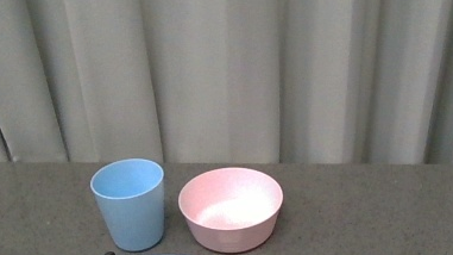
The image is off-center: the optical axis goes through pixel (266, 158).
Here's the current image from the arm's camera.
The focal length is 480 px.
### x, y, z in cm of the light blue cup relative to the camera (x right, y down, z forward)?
-14.5, 5.4, 50.1

